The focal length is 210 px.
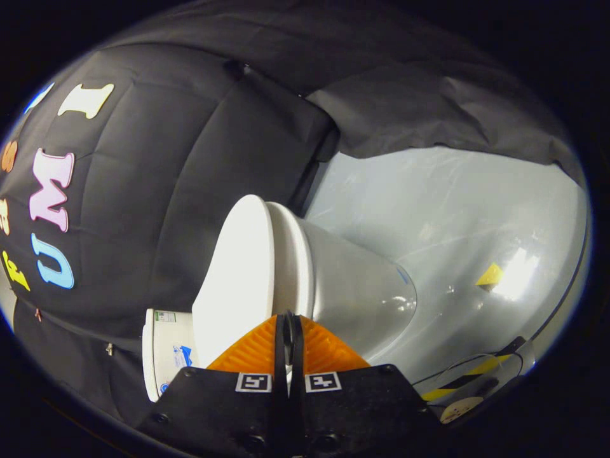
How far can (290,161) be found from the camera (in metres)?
0.921

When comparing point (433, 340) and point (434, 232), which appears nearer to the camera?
point (433, 340)

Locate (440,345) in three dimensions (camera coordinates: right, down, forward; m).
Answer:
(0.283, 0.264, 0.273)

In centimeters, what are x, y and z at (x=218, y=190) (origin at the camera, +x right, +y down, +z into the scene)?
(-36.0, -18.7, 78.8)

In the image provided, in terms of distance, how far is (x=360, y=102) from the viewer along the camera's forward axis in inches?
21.93

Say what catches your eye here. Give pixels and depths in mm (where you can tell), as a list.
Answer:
- toilet lid (233, 273)
- floor (481, 216)
- tank (167, 357): 337 mm

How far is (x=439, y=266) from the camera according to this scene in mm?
370

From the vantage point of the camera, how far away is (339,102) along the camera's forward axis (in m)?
0.620

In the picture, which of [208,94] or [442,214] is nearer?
[442,214]

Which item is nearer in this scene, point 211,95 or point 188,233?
point 211,95

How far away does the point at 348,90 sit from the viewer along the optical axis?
1.729 ft

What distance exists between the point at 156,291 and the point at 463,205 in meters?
1.294

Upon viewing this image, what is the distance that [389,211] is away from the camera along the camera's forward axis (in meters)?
0.557

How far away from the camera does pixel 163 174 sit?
0.621m

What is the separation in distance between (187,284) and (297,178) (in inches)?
33.39

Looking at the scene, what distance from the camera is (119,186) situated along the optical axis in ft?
1.708

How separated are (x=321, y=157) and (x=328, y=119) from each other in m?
0.234

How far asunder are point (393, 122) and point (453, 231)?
451 mm
